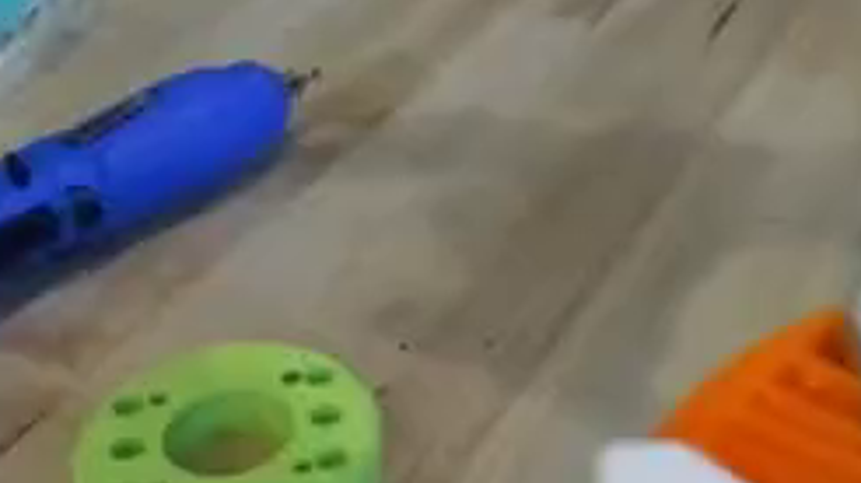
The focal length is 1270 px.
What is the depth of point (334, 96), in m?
0.597
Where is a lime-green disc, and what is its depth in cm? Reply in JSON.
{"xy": [225, 449], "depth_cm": 40.2}
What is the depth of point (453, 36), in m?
0.651
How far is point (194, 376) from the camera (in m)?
0.406
